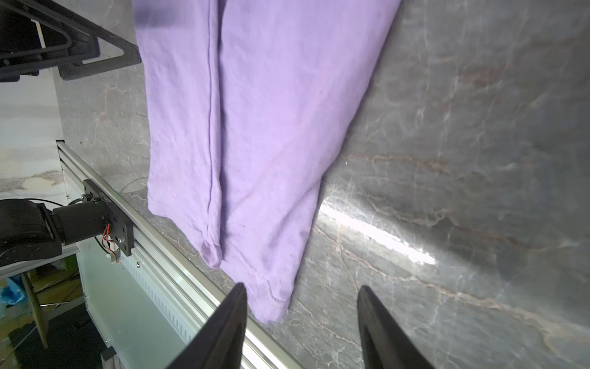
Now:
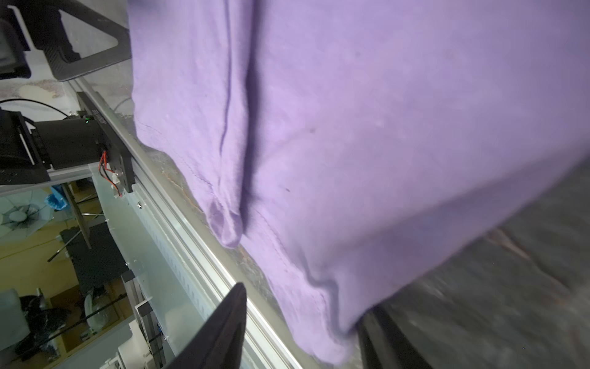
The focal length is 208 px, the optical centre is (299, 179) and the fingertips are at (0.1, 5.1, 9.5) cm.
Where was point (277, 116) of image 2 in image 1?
[235, 190]
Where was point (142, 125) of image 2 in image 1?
[154, 201]
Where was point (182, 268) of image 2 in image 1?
[176, 310]
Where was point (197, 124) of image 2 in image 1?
[194, 198]
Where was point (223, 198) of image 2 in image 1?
[209, 237]
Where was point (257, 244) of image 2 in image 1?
[231, 263]
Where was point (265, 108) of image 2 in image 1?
[229, 187]
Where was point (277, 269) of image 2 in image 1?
[243, 274]
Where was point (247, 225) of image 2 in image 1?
[224, 253]
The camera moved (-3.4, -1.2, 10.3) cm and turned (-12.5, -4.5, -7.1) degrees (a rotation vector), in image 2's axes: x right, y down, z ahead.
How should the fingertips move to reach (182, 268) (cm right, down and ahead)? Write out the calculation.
In image 1: (176, 310)
Lens distortion: small, but non-square pixels can throw off triangulation
Depth by eye ≈ 25.2 cm
Right of the camera ≈ -14.2 cm
Down from the camera ≈ 10.1 cm
From the fingertips = (right, down, depth) − fingertips = (-14.2, 10.1, 25.2) − (0.1, 5.1, 9.5) = (-14.3, 5.0, 15.7) cm
Between the fingers? no
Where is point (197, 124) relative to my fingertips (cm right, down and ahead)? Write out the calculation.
In image 1: (194, 198)
Lens distortion: small, but non-square pixels can throw off triangulation
Depth by eye ≈ 11.2 cm
Right of the camera ≈ -5.5 cm
Down from the camera ≈ -2.8 cm
From the fingertips = (right, down, depth) − fingertips = (-5.5, -2.8, 11.2) − (0.1, 5.1, 9.5) = (-5.6, -7.9, 1.7) cm
Between the fingers? no
